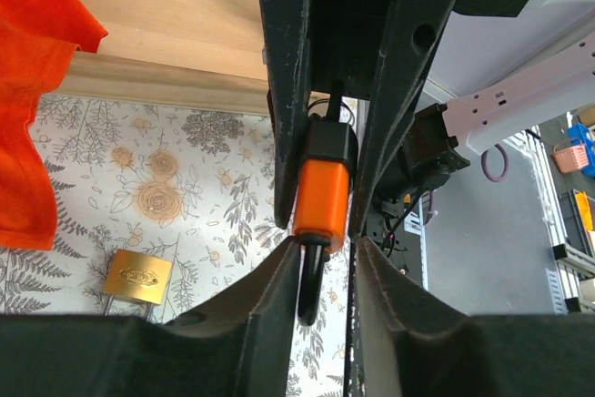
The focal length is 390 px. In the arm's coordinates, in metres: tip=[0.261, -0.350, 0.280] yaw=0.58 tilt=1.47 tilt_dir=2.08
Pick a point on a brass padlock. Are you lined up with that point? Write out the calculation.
Brass padlock: pixel (140, 270)
Spot straight below the gripper: (163, 354)
Gap right in the image: about -0.038 m
Gap up in the image: about 0.061 m
Image right, in the arm's axes = (cos(yaw), sin(yaw)) = (cos(0.58), sin(0.58)) = (0.836, 0.548)
Image up, in the arm's axes = (-sin(yaw), cos(yaw)) = (-0.548, 0.836)
Move = gap right * image right + gap up * image up = -0.038 * (0.836, 0.548) + 0.061 * (-0.548, 0.836) = (-0.065, 0.030) m
Target = tip + move = (0.261, -0.350) + (-0.065, 0.030) = (0.196, -0.320) m
Length of the move = sqrt((-0.065)^2 + 0.030^2) = 0.072 m
Lined up (within 0.02 m)? 0.072 >= 0.02, so no
